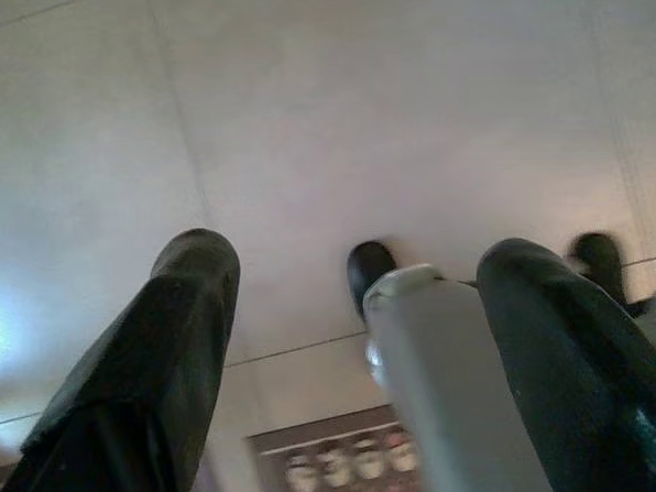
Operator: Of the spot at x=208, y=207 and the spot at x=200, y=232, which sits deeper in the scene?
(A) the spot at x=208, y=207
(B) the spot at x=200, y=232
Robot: A
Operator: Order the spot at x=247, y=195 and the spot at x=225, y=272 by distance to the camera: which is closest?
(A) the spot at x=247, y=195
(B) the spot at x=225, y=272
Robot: B
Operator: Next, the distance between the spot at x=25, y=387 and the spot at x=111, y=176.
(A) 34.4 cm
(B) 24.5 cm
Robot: A
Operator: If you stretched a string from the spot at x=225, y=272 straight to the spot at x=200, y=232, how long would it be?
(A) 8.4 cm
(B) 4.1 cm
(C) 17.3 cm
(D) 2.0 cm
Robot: D
